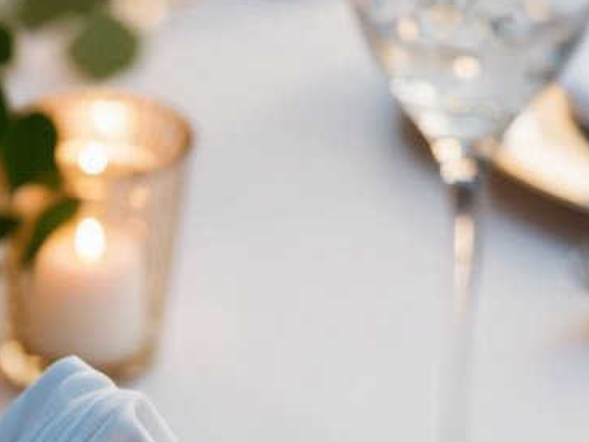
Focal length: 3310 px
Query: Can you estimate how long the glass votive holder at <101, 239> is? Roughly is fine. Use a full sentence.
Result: Along its longest axis, the glass votive holder at <101, 239> measures 0.1 metres.
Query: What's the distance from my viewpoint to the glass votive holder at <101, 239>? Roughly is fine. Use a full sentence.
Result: Measured from the camera, the glass votive holder at <101, 239> is 1.2 metres away.
